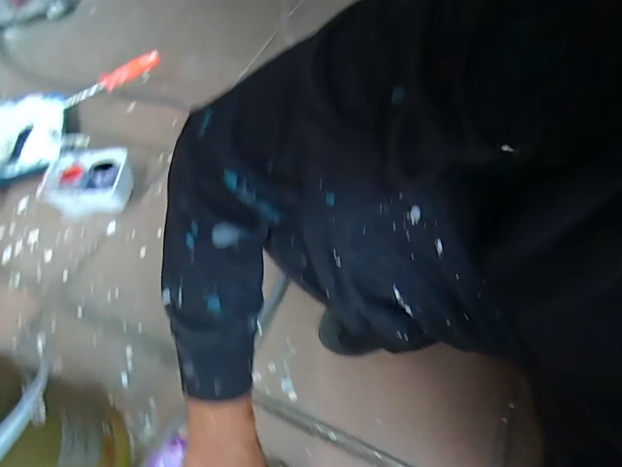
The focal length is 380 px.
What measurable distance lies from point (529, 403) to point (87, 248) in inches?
33.18

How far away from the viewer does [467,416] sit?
0.58 m

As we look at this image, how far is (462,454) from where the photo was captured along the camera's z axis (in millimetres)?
553

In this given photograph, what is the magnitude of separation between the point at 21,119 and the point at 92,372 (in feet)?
2.30

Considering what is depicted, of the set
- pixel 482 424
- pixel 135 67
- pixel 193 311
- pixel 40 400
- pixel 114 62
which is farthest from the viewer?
pixel 114 62

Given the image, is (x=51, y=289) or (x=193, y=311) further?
(x=51, y=289)

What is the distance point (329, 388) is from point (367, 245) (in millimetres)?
426

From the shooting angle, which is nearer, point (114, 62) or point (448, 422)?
point (448, 422)

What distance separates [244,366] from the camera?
1.092ft

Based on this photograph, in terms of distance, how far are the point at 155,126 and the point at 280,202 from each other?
0.91 meters

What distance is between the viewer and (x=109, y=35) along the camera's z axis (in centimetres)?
122.3

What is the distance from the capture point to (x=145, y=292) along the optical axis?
730mm

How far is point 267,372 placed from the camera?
25.05 inches

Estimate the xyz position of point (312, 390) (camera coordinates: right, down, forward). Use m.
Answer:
(0.003, 0.252, 0.616)

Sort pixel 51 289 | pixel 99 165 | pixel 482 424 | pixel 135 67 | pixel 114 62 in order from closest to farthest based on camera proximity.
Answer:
pixel 482 424, pixel 51 289, pixel 99 165, pixel 135 67, pixel 114 62

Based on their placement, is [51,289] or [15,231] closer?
[51,289]

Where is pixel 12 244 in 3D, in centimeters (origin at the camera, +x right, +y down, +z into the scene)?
(-62.9, 2.3, 80.5)

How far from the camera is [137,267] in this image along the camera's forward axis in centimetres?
76.3

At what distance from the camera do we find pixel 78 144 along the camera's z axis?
86.4 centimetres

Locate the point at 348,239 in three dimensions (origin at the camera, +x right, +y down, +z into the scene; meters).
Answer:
(0.025, 0.004, 0.259)

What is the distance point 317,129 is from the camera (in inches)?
8.11

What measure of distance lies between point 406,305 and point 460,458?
399 mm

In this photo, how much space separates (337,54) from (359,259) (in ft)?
0.43
